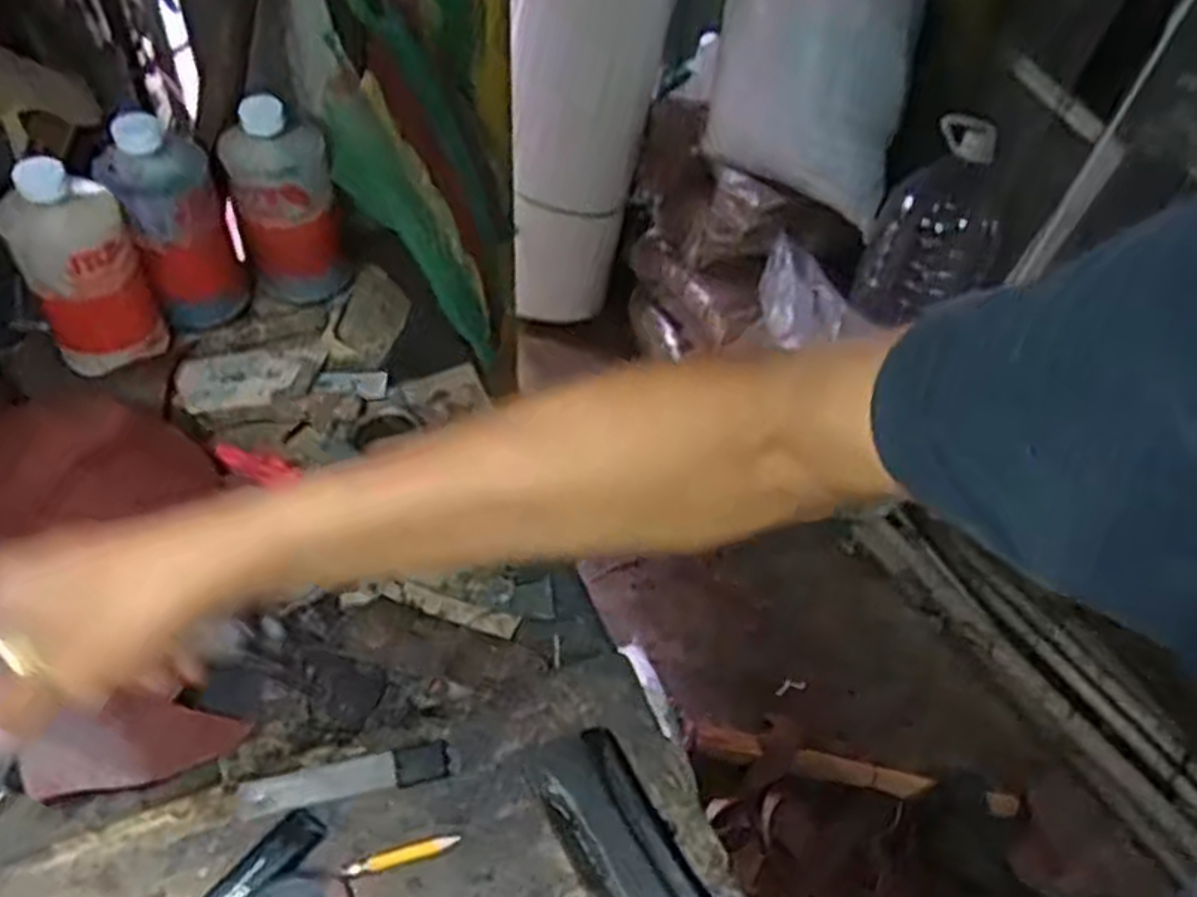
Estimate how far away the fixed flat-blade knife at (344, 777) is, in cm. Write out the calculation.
Opposite edges: (238, 803), (451, 757)
Physical size across the view ≈ 12.2 cm
Size in the image = √((451 − 238)² + (803 − 757)²) = 218 px
Focal length ≈ 990 px
Distance = focal length × physical size / size in the image = 990 × 12.2 / 218 = 55.4 cm
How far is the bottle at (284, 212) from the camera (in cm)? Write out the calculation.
Opposite edges: (258, 93), (310, 305)
Physical size across the view ≈ 16.8 cm
Size in the image = √((310 − 258)² + (305 − 93)²) = 218 px
Distance = focal length × physical size / size in the image = 990 × 16.8 / 218 = 76.3 cm
